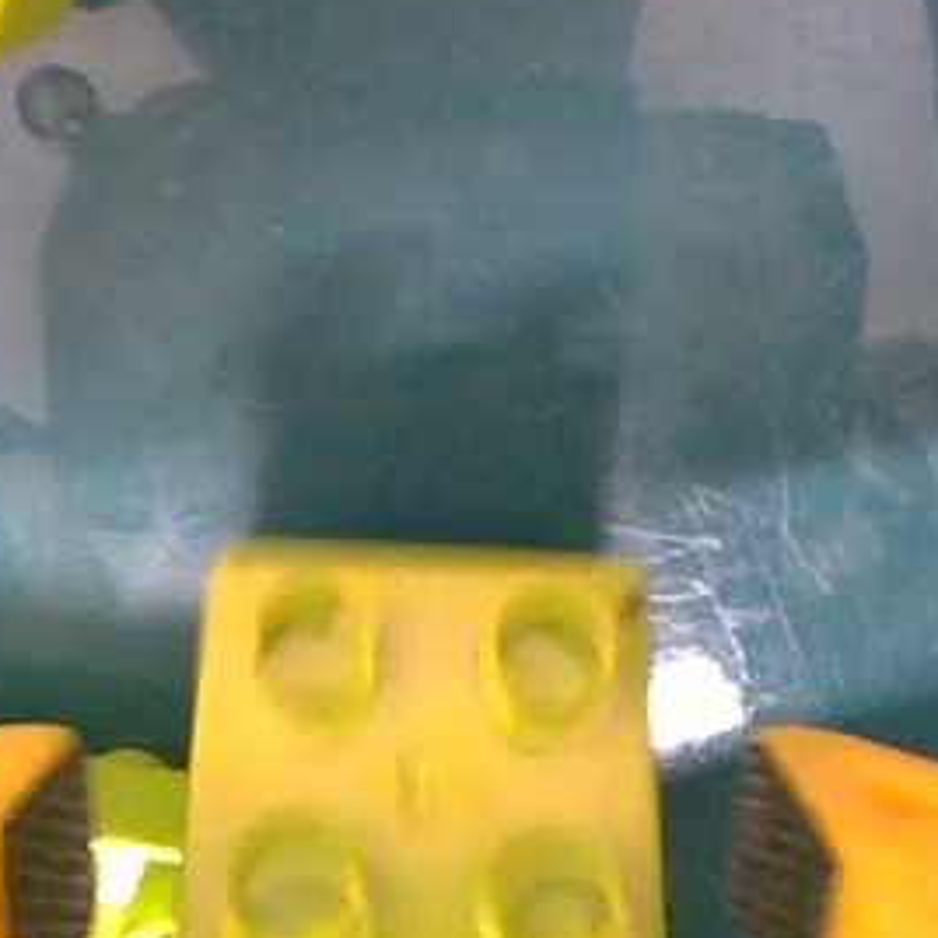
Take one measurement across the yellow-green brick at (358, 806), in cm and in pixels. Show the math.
True size ≈ 3.2 cm
Edge pixels: (190, 806), (656, 806)
Apparent size = 656 - 190 = 466 px
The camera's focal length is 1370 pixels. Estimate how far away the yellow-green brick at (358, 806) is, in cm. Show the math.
Distance from the camera = focal length · true size / apparent size = 1370 · 3.2 / 466 = 9.4 cm
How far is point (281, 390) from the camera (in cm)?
10.9
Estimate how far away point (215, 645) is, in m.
0.098
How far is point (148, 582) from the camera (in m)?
0.115
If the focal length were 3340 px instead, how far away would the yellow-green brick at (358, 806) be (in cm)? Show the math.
Distance from the camera = focal length · true size / apparent size = 3340 · 3.2 / 466 = 22.9 cm
